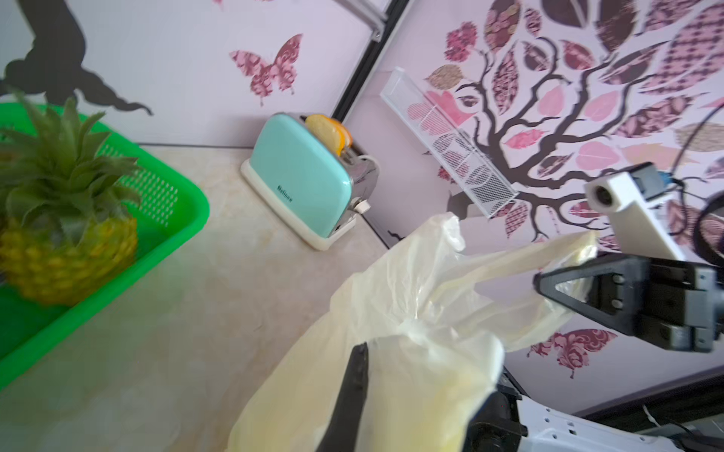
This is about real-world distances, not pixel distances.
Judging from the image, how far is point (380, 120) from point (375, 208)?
It comes to 0.264 m.
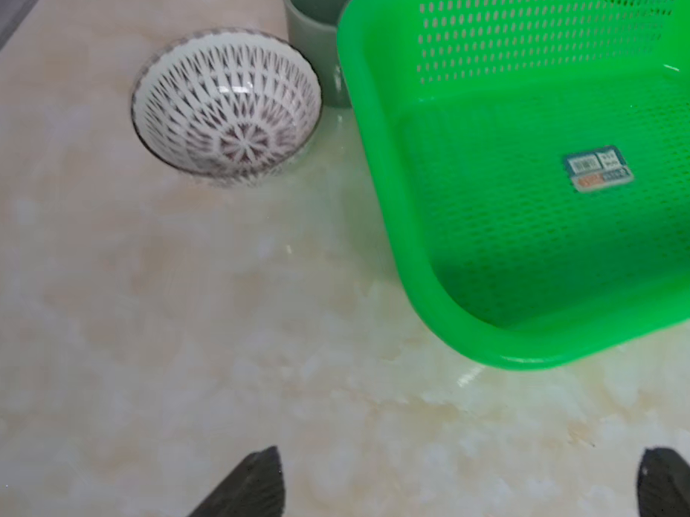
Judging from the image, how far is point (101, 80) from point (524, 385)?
It comes to 0.376 m.
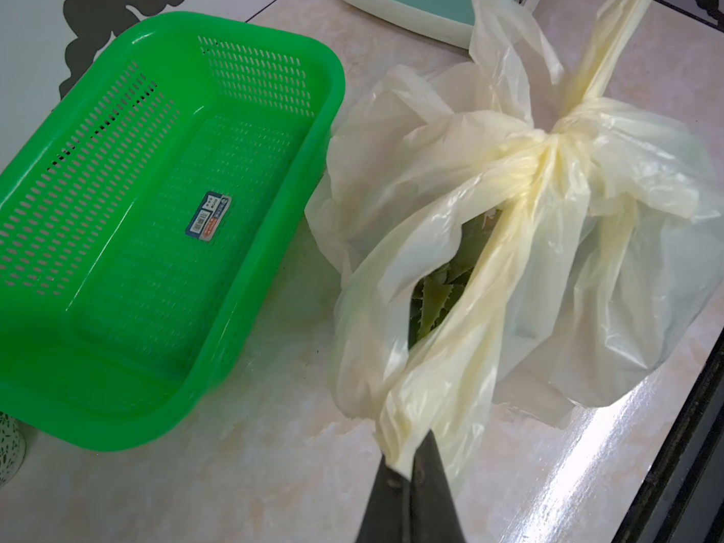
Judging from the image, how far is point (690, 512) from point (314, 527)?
It comes to 0.311 m.
